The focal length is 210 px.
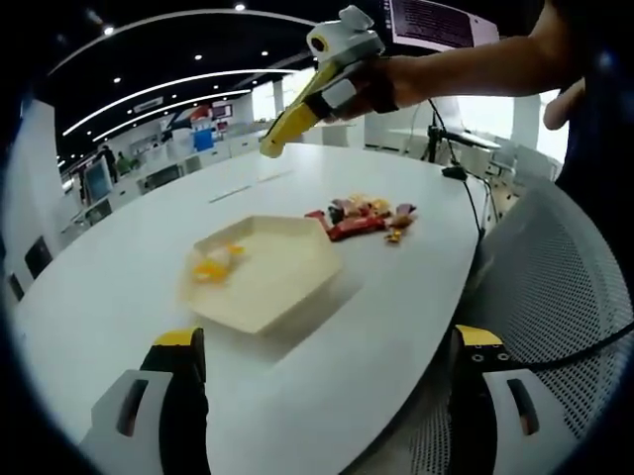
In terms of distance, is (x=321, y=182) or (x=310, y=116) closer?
(x=310, y=116)

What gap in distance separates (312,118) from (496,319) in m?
0.282

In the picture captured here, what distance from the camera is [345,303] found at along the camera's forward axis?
220 mm

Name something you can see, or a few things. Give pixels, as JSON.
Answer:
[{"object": "white round counter", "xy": [119, 297]}]

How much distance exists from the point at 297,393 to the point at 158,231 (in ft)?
1.594

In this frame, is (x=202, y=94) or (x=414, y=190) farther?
(x=202, y=94)

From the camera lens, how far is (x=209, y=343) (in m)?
0.175

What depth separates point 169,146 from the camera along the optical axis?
1688 mm

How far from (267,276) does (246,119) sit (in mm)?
7045

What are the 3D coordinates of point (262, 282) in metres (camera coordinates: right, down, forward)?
(-0.077, 0.052, 0.245)

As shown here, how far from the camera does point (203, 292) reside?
0.224 m

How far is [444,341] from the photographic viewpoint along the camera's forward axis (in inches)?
6.60

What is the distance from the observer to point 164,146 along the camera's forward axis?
1.586 meters

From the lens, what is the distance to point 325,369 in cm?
15.8

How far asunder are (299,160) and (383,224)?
58.8 centimetres

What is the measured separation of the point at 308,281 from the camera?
9.64 inches

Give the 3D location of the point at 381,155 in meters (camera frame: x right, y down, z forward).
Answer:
(0.246, -0.367, 0.835)

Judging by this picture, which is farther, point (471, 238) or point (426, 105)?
point (426, 105)
